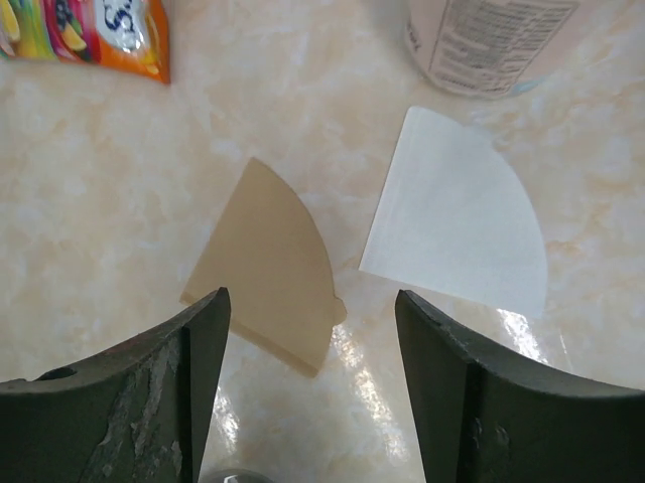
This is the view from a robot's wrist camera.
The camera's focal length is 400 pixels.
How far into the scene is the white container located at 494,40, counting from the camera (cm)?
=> Around 18.5 centimeters.
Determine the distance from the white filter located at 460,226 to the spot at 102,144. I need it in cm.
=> Around 27.3 centimeters.
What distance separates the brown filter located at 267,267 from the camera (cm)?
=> Around 28.0 centimeters.
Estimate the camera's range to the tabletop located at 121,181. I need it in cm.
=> Around 30.1 centimeters.
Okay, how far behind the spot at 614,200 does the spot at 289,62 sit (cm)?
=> Around 3.7 centimeters.
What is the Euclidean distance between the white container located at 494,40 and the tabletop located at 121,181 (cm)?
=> Around 26.7 centimeters.
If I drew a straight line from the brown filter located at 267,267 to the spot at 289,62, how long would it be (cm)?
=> Around 14.5 centimeters.
